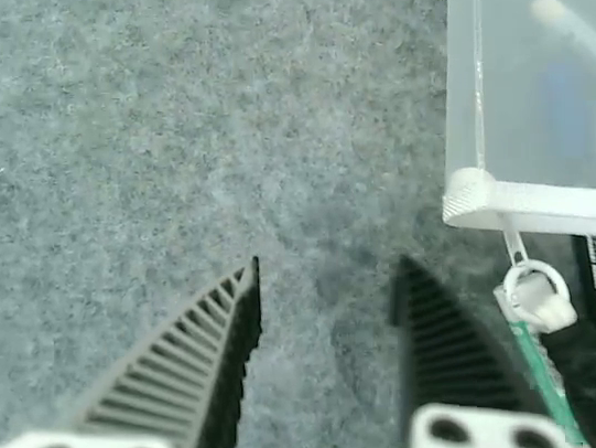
[INFO] estimated 3D distance, the pale stick at (x=594, y=43) to the surface at (x=82, y=345): 237 mm
[INFO] dist the surface at (x=392, y=179) to the surface at (x=421, y=126): 25 mm
[INFO] estimated depth of the surface at (x=340, y=34): 204 mm
[INFO] the surface at (x=595, y=78) depth value: 204 mm
[INFO] camera-to-surface at (x=252, y=381) distance: 181 mm
[INFO] depth reading for the pale stick at (x=594, y=43): 207 mm
[INFO] measured distance the surface at (x=595, y=78) to the surface at (x=65, y=336): 232 mm
[INFO] the surface at (x=421, y=126) depth from viewpoint: 198 mm
